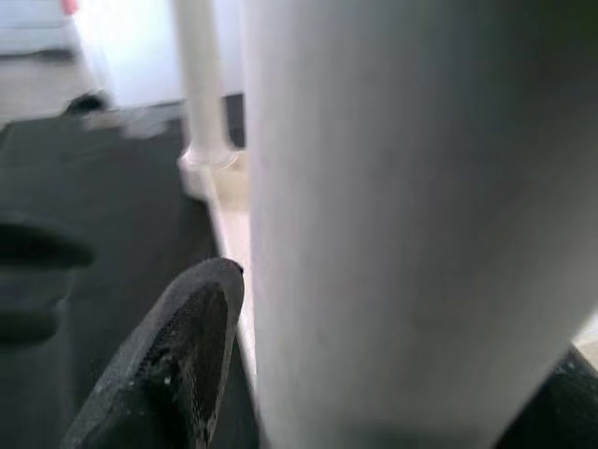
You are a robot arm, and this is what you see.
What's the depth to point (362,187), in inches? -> around 2.1 inches
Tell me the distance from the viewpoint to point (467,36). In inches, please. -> around 1.7 inches
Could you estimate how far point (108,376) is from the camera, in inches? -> around 2.4 inches
